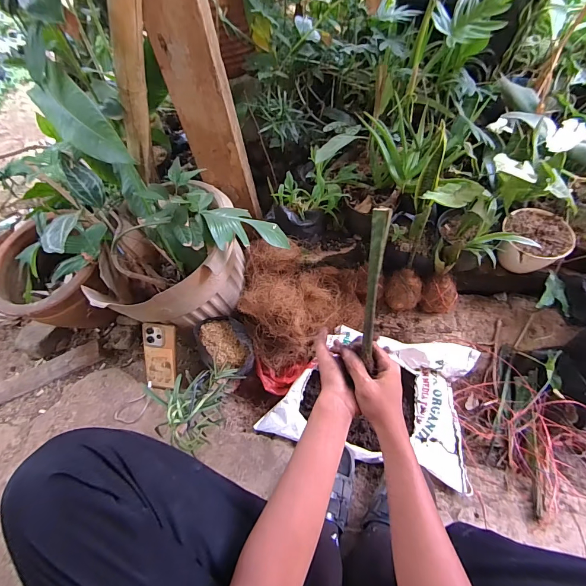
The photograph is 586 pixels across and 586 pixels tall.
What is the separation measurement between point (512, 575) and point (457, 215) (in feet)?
2.317

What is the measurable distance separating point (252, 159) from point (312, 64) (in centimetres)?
34.9

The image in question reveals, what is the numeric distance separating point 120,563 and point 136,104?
0.763m

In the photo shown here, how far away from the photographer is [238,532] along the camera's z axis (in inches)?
17.75

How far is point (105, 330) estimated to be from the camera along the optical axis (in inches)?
38.33

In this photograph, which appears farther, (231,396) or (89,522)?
(231,396)

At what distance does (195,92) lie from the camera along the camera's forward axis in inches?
27.46

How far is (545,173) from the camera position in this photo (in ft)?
2.102

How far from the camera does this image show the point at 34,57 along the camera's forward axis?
578mm

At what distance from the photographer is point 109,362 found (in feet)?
3.005

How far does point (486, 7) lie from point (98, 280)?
915mm

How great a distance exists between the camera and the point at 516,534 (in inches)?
24.03

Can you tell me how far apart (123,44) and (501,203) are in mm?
801

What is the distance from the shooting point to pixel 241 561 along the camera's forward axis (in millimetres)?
399

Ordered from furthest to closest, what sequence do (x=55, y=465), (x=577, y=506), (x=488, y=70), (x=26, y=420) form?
(x=488, y=70) → (x=26, y=420) → (x=577, y=506) → (x=55, y=465)

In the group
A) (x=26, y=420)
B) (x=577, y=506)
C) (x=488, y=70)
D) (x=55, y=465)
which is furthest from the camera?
(x=488, y=70)

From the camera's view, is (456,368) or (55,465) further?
(456,368)

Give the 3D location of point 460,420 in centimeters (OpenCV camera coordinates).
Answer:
(37.7, 28.6, 76.3)

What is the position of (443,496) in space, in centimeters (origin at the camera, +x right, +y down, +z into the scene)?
(28.9, 39.1, 65.3)

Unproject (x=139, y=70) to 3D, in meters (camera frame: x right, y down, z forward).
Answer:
(-0.291, -0.420, 0.641)

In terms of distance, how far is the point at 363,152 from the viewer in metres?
0.999

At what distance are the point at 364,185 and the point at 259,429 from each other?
673mm

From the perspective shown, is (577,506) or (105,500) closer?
(105,500)
